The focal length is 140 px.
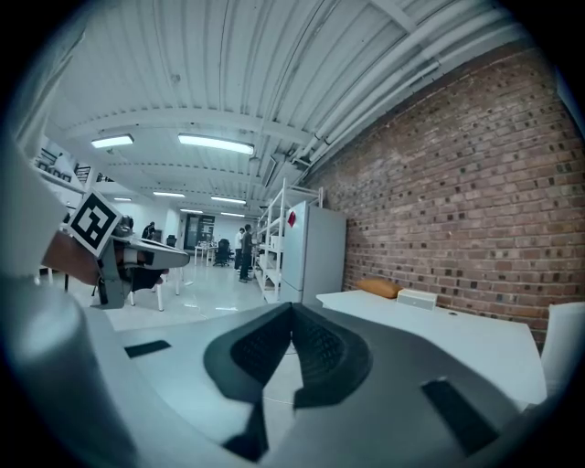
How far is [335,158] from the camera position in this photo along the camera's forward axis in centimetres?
189.6

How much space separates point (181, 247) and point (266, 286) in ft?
14.152

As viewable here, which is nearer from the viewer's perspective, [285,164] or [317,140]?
[317,140]

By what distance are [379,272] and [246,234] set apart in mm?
3270

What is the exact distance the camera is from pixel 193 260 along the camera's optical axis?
15.302ft

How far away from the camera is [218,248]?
4.737 meters

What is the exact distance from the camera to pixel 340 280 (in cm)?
145.1

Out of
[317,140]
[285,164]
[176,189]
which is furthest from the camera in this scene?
[176,189]

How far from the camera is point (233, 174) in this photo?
3.317 metres

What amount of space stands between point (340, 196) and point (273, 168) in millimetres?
1552

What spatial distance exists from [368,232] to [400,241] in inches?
13.88

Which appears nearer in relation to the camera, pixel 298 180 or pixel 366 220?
pixel 366 220

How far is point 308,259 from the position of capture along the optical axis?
1282 mm

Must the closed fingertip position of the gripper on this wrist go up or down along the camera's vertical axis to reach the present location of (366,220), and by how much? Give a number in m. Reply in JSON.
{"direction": "up", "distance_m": 0.226}

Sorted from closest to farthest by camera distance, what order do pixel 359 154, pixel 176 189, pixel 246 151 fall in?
pixel 359 154 → pixel 246 151 → pixel 176 189

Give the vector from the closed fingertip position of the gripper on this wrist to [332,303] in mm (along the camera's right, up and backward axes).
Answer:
(247, -374, -726)

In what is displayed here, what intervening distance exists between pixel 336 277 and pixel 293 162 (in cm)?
204.6

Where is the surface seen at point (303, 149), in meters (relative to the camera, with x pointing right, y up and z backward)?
(0.139, 1.429, -2.006)

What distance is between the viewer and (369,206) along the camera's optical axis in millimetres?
1284

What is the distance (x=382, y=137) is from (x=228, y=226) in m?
5.116

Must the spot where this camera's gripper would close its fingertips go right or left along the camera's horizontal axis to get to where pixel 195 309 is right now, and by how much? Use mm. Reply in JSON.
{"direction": "left", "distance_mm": 1539}

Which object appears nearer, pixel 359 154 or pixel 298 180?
pixel 359 154

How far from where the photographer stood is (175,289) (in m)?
1.969

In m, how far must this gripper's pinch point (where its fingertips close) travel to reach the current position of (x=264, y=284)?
2.668

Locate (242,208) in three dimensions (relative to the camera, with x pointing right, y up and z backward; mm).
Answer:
(-1900, 1036, -4730)

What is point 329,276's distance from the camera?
138.7 centimetres

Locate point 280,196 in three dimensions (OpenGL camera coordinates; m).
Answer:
(-0.239, 0.640, -2.110)
